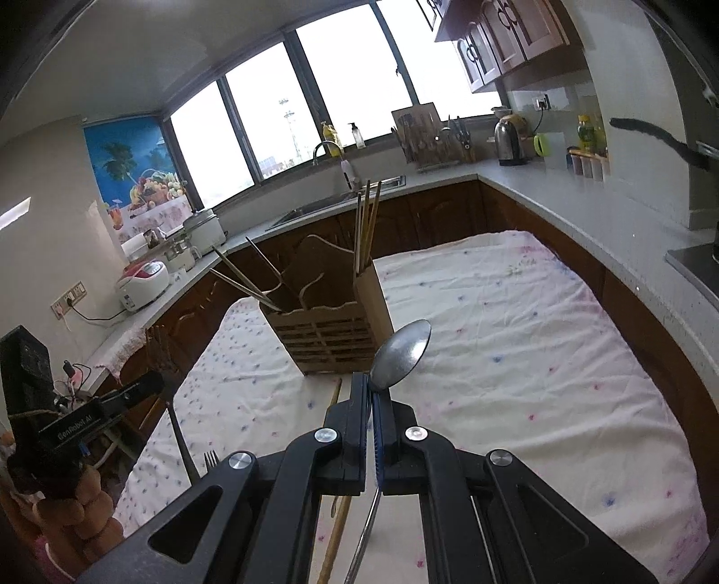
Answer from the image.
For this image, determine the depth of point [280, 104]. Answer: roughly 5.2ft
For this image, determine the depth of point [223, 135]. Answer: roughly 5.6ft
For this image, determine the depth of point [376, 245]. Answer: roughly 4.5ft
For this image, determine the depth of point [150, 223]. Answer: roughly 5.1ft
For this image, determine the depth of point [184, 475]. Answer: roughly 0.9ft
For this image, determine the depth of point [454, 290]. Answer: roughly 1.5ft
